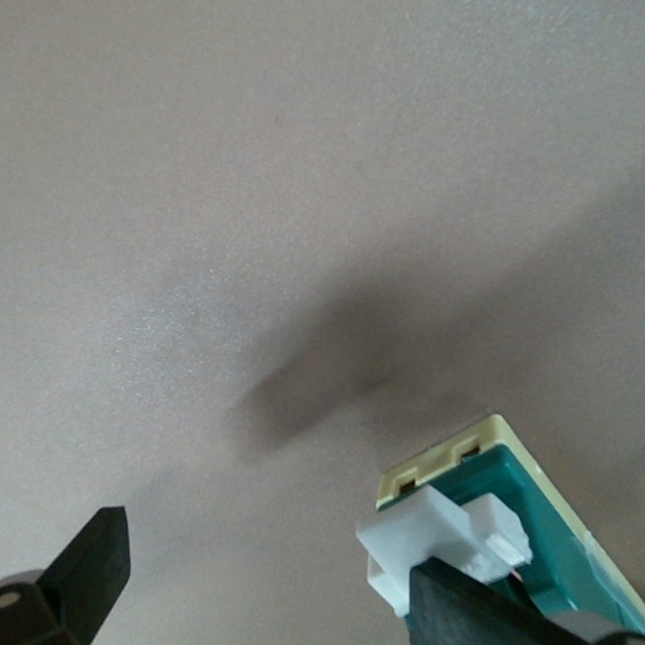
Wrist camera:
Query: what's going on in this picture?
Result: a robot's dark gripper is at the bottom of the view, with one finger against a white plastic piece on a green and cream block, over a plain greyish surface.
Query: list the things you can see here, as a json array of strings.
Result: ["dark gripper fingers", "white plastic piece", "green and cream block", "plain grey-brown surface", "shadow"]
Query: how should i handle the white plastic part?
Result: gently, without forcing it
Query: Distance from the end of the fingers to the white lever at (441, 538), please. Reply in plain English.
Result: The Euclidean distance from the gripper fingertips to the white lever at (441, 538) is 0.061 metres.
